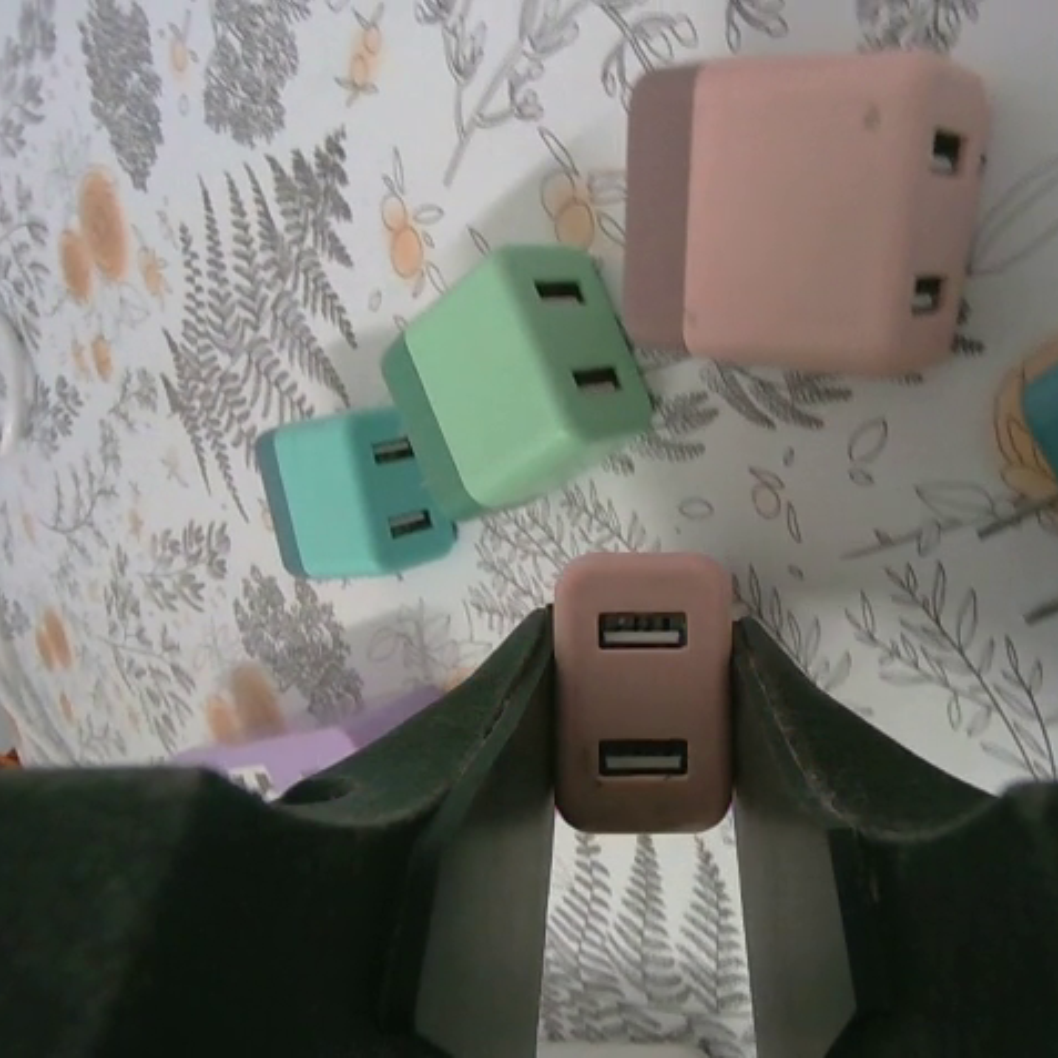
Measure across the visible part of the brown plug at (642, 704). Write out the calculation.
Physical span ≈ 4.0 cm
Opposite edges: (642, 555), (642, 832)
Span in pixels = 832 - 555 = 277 px
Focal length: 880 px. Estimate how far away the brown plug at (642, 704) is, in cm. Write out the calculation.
Depth = focal length * physical span / span in pixels = 880 * 4.0 / 277 = 12.7 cm
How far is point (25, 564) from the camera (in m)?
0.52
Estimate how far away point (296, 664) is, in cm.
30.5
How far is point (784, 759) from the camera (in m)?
0.09
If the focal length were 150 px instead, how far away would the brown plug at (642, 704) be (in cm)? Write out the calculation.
Depth = focal length * physical span / span in pixels = 150 * 4.0 / 277 = 2.2 cm
